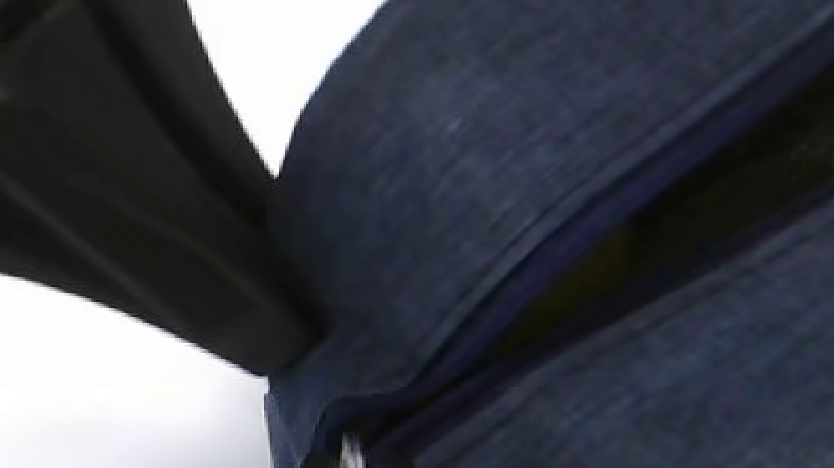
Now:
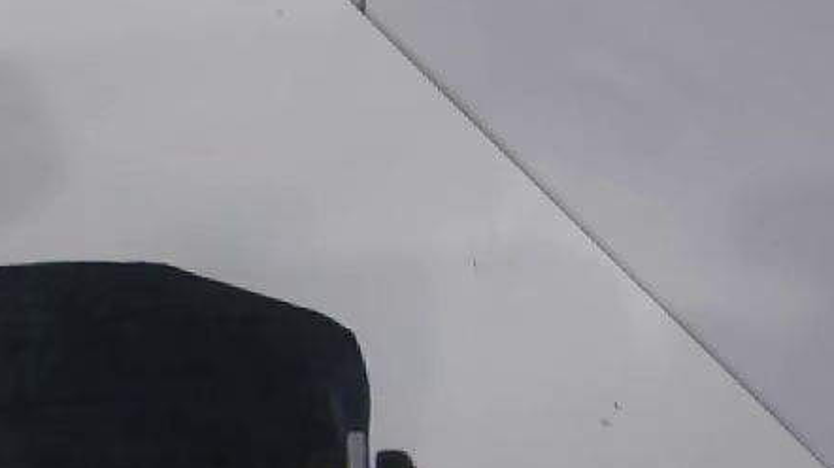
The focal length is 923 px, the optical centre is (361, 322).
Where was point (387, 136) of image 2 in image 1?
out of view
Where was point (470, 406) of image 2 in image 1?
out of view
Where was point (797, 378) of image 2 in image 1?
out of view
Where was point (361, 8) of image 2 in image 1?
out of view
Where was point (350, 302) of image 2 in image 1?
out of view
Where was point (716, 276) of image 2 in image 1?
out of view
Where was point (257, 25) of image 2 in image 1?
out of view
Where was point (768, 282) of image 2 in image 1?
out of view
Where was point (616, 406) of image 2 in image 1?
out of view
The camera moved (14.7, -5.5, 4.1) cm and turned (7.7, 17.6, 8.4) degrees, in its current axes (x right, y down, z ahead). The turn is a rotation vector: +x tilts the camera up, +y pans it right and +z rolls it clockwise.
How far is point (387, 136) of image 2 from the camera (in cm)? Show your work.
Same point in image 1: out of view, so can't triangulate
Depth: about 39.6 cm
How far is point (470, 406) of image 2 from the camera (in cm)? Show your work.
Same point in image 1: out of view, so can't triangulate
Depth: about 33.9 cm
